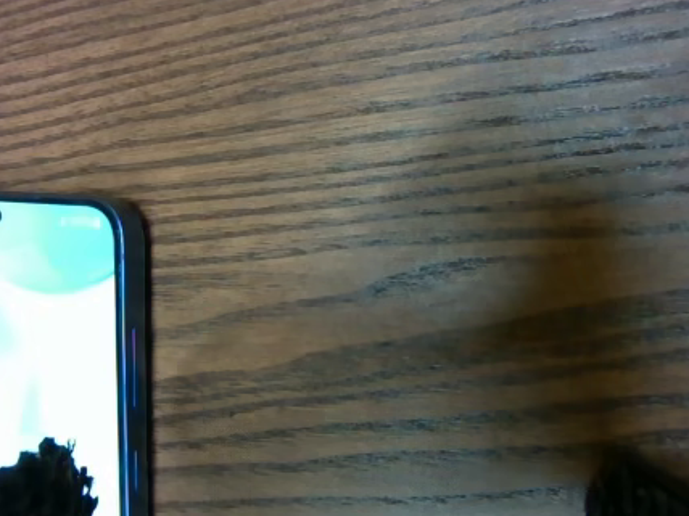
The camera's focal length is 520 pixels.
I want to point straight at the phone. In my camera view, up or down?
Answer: up
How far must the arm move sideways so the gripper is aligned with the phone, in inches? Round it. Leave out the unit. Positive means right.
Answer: -3
